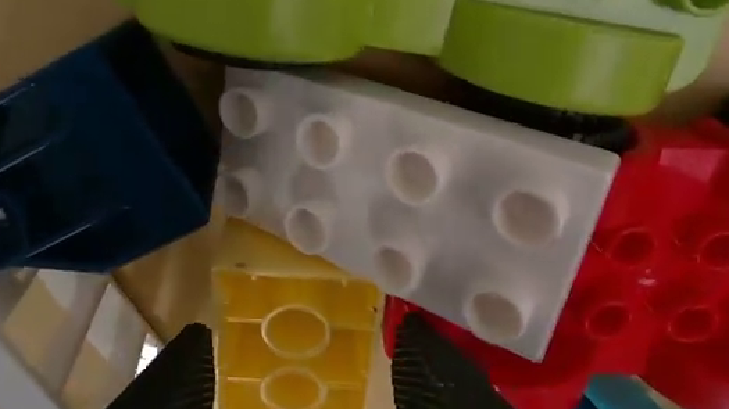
Q1. fingertips to the white brick under 8 centimeters?
A: No B: Yes
A1. B: Yes

Q2. How far the fingers are from the yellow block?
A: 5.1 centimeters B: 2.4 centimeters C: 1.1 centimeters
A2. C: 1.1 centimeters

